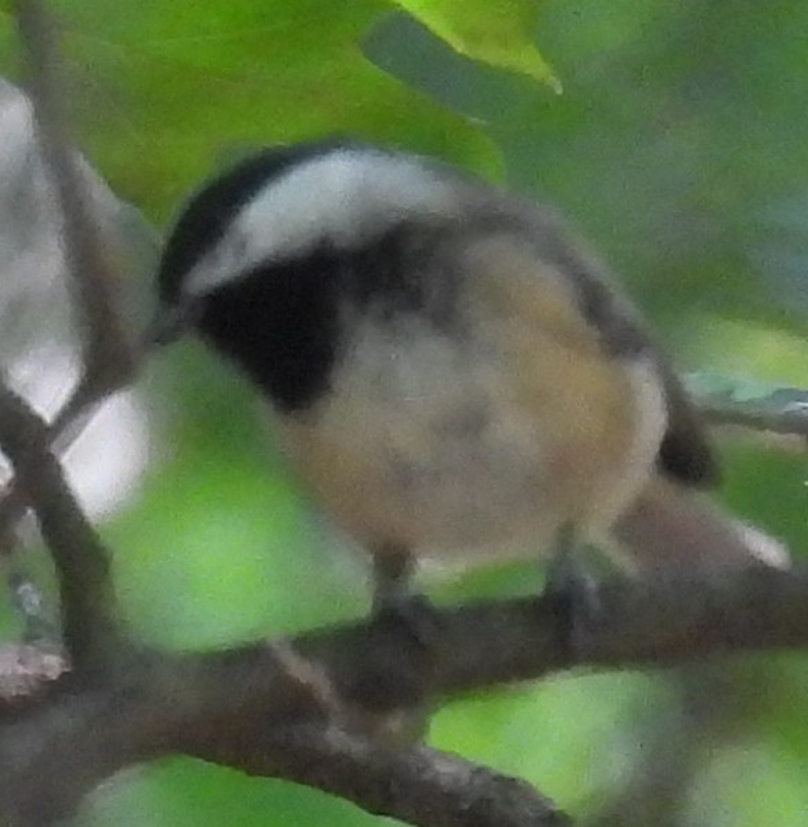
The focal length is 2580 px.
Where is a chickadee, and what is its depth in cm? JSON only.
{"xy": [446, 363], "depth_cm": 34.0}
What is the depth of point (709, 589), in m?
0.314
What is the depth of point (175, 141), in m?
0.325
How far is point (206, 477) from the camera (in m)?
0.468
